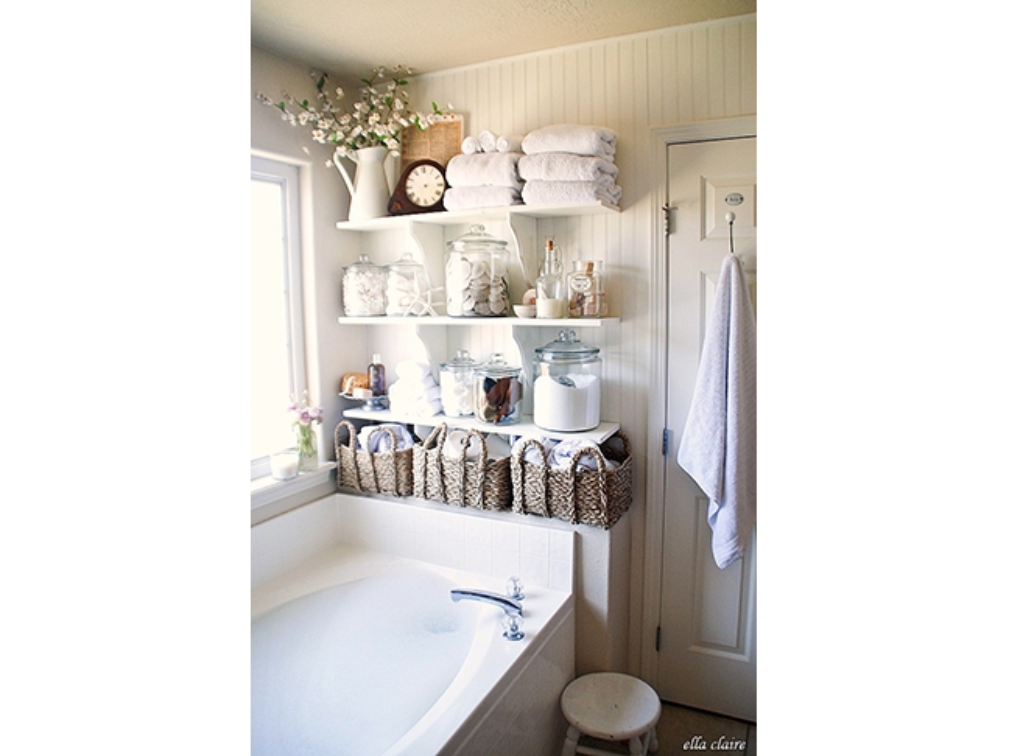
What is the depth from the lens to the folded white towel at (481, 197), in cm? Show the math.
Edge pixels: (443, 200), (520, 194)
True size across the line of sight ≈ 24.6 cm
Size in the image = sqrt((520 - 443)^2 + (200 - 194)^2) = 77 px
Focal length ≈ 660 px
Depth = focal length * true size / size in the image = 660 * 24.6 / 77 = 210.9 cm
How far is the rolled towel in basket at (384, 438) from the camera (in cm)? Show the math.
Edge pixels: (357, 442), (412, 436)
True size across the line of sight ≈ 20.1 cm
Size in the image = sqrt((412 - 357)^2 + (442 - 436)^2) = 55 px
Depth = focal length * true size / size in the image = 660 * 20.1 / 55 = 241.2 cm
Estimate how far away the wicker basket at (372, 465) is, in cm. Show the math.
Edge pixels: (335, 458), (413, 458)
True size across the line of sight ≈ 28.1 cm
Size in the image = 413 - 335 = 78 px
Depth = focal length * true size / size in the image = 660 * 28.1 / 78 = 237.8 cm
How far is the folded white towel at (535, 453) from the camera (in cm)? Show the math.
Edge pixels: (511, 448), (554, 453)
True size across the line of sight ≈ 14.0 cm
Size in the image = sqrt((554 - 511)^2 + (453 - 448)^2) = 43 px
Depth = focal length * true size / size in the image = 660 * 14.0 / 43 = 214.9 cm
